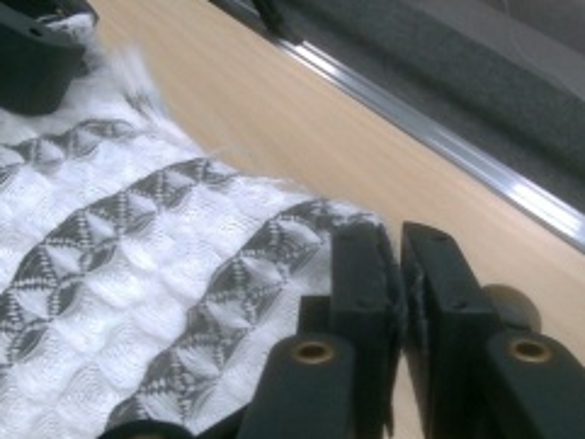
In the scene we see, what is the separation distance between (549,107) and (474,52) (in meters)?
0.279

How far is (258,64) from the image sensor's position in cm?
47.8

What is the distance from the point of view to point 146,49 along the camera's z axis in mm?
488

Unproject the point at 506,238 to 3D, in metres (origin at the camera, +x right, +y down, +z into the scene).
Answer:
(0.155, 0.014, 0.369)

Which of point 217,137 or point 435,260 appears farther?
point 217,137

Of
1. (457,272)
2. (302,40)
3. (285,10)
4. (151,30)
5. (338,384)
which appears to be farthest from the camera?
(285,10)

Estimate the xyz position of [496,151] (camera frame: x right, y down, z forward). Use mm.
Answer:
(513, -171, 1287)

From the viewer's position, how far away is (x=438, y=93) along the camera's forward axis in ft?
4.612

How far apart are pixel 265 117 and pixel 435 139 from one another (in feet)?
3.022

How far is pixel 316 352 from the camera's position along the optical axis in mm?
68

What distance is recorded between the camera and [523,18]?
5.255 feet

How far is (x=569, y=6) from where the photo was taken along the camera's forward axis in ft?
5.404

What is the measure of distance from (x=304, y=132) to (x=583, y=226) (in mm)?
946

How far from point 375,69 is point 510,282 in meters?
1.209

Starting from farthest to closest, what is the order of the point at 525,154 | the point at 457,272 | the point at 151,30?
the point at 525,154 > the point at 151,30 > the point at 457,272

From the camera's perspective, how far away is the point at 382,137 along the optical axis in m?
0.428

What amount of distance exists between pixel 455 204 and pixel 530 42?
1392mm

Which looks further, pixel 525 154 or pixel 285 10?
pixel 285 10

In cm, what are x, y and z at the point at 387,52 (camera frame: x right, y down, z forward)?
(27.4, -47.9, 150.0)

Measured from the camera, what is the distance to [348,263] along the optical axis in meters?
0.085

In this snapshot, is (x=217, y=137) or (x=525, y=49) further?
(x=525, y=49)

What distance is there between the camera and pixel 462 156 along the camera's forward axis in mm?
1238

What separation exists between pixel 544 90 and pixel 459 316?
1.546 meters
